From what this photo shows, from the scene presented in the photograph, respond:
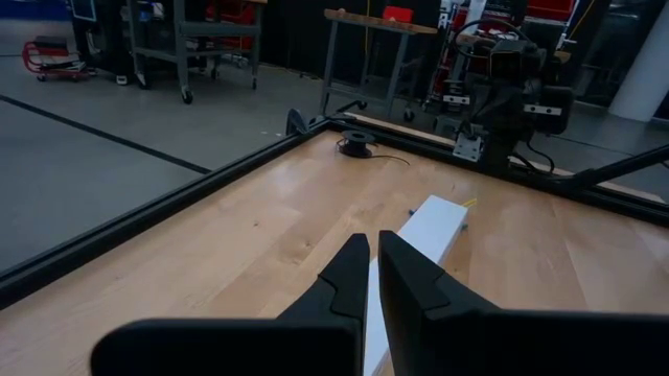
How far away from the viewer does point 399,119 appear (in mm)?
2544

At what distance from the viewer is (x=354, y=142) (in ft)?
2.055

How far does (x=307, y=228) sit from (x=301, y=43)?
3.734m

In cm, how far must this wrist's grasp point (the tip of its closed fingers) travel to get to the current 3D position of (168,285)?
23.0

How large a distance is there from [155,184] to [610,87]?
506.1cm

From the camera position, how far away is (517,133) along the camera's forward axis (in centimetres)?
60.5

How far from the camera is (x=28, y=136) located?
1.750 meters

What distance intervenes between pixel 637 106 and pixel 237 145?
461.0 centimetres

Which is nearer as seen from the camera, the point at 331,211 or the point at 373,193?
the point at 331,211

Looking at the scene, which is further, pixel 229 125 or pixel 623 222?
pixel 229 125

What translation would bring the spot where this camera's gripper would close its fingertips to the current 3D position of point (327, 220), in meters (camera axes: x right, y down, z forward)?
(-0.022, 0.017, 0.303)

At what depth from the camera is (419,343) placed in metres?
0.064

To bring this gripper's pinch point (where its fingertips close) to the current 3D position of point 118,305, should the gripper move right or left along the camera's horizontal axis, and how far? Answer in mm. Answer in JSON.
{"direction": "left", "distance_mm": 173}

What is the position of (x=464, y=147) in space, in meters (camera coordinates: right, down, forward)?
(0.262, -0.089, 0.696)

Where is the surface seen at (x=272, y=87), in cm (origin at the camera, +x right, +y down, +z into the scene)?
(-65.9, -104.9, 341.2)

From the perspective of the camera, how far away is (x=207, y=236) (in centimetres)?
34.2

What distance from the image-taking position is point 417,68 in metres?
2.704

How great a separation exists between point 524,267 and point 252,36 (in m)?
3.440

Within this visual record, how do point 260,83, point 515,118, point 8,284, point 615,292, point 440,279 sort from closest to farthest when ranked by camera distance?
point 440,279
point 8,284
point 615,292
point 515,118
point 260,83

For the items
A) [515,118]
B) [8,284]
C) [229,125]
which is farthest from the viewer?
[229,125]

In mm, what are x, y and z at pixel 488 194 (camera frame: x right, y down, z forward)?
(255, 6, 569)

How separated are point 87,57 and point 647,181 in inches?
169.61

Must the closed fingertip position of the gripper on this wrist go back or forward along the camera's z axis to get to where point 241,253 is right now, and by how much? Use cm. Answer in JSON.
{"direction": "forward", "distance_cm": 21.9}

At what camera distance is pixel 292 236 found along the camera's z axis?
1.210 ft

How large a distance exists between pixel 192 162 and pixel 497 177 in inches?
61.51

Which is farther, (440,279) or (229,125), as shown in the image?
(229,125)

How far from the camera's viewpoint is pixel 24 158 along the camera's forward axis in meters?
1.562
